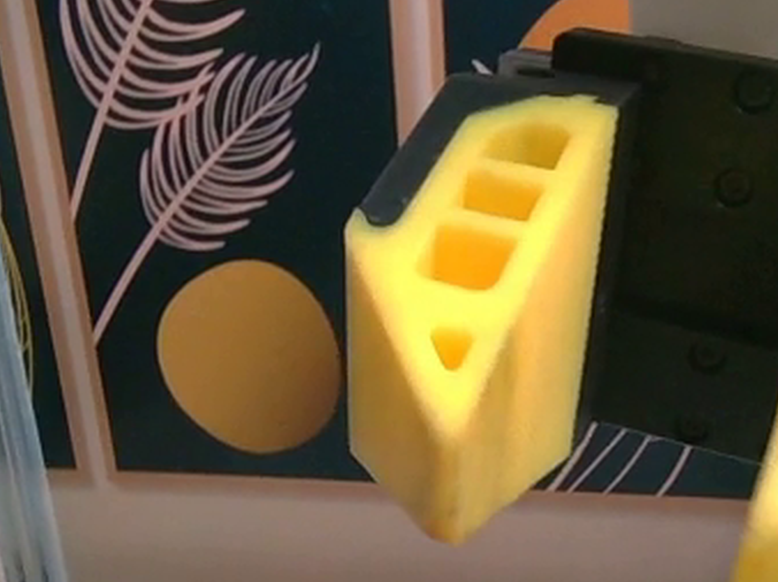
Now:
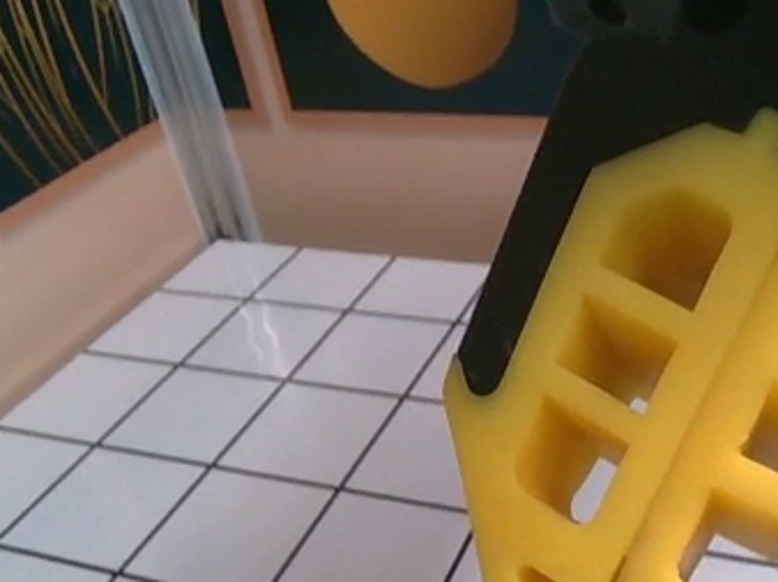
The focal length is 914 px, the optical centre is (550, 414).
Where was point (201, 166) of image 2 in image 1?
[14, 523]
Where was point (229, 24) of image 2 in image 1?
[63, 392]
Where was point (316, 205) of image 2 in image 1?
[132, 562]
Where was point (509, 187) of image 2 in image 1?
[330, 544]
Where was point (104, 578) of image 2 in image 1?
out of view
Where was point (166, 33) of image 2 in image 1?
out of view
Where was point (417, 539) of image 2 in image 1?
out of view
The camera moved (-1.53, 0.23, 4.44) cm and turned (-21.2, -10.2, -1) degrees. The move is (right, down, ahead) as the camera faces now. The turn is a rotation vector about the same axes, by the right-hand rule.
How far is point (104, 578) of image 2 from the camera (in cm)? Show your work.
Match in image 1: out of view, so can't triangulate
Depth ≈ 54.7 cm
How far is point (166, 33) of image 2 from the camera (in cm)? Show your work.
Match in image 1: out of view, so can't triangulate
Depth ≈ 82.0 cm
